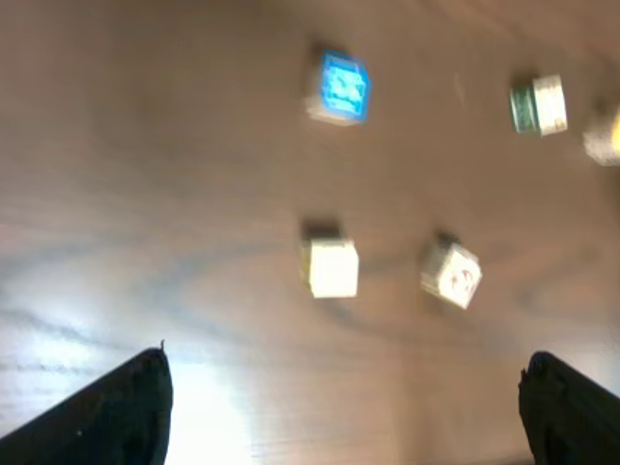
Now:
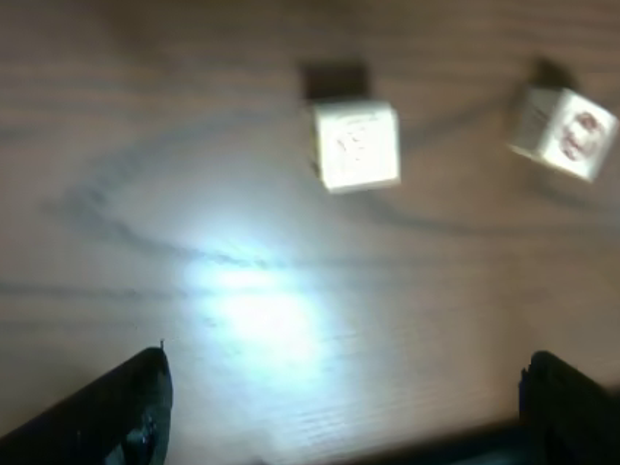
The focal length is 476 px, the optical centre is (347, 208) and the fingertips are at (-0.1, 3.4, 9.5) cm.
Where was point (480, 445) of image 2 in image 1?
out of view
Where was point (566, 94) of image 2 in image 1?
[454, 246]
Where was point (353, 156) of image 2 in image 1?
[332, 275]
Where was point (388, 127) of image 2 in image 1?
[353, 258]
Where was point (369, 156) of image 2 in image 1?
[341, 276]
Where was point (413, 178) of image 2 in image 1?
[361, 296]
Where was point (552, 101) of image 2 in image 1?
[445, 252]
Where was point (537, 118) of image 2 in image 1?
[436, 264]
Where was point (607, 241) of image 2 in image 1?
[477, 352]
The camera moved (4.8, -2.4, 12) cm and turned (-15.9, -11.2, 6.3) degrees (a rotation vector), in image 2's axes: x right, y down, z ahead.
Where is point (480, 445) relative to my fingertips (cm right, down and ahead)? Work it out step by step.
In image 1: out of view, so can't triangulate
Depth ≈ 28.0 cm
Right of the camera ≈ 7.9 cm
Down from the camera ≈ 14.1 cm
Offset = (right, down, depth) - fingertips = (7.9, 14.1, 28.0) - (-0.1, 3.4, 9.5) = (8.0, 10.7, 18.5) cm
Between the fingers? no
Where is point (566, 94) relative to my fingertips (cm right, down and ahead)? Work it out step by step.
In image 1: (454, 246)
Lens distortion: small
Corrected for the turn = (454, 246) rotated by (15.9, 11.2, -6.3) degrees = (558, 92)
Disparity in x = 558 - 566 = -8 px, too small to triangulate
Depth ≈ 20.1 cm
Right of the camera = (x - centre x) * depth / focal length = (566 - 347) * 20.1 / 476 = 9.2 cm
Down from the camera = (y - centre y) * depth / focal length = (94 - 208) * 20.1 / 476 = -4.8 cm
Offset = (right, down, depth) - fingertips = (9.2, -4.8, 20.1) - (-0.1, 3.4, 9.5) = (9.3, -8.2, 10.6) cm
Between the fingers? no
